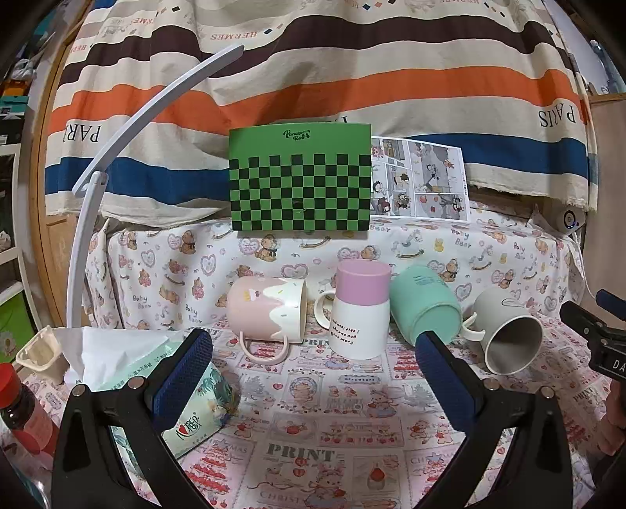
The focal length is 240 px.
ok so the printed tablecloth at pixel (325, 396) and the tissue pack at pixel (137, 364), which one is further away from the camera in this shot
It's the printed tablecloth.
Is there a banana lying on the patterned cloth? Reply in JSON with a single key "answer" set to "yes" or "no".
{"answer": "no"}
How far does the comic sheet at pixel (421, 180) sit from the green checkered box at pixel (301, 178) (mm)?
243 mm or so.
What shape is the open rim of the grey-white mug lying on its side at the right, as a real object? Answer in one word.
Round
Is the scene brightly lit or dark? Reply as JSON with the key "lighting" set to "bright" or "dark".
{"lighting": "bright"}
